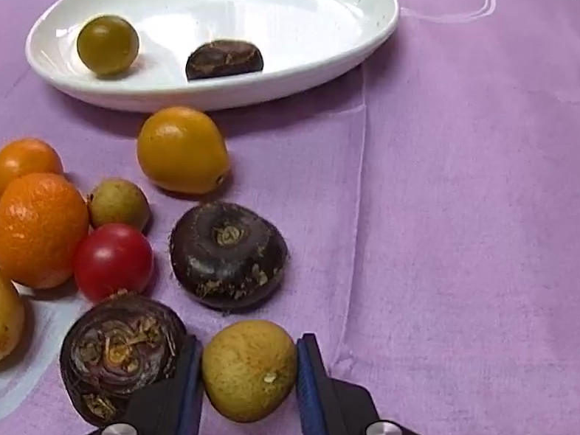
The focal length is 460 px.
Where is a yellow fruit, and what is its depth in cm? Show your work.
Position in the image: (182, 153)
Endpoints: (136, 150), (226, 150)
Span in pixels = 226 − 136 = 90 px
True span ≈ 3.9 cm
Distance from the camera = focal length × true span ÷ span in pixels = 460 × 3.9 ÷ 90 = 19.9 cm
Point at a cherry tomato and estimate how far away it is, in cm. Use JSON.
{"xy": [112, 260], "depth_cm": 15.4}
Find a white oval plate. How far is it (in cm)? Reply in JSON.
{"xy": [317, 14], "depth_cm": 30.9}
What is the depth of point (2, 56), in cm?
32.3
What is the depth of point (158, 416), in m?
0.09
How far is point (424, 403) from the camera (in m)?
0.13
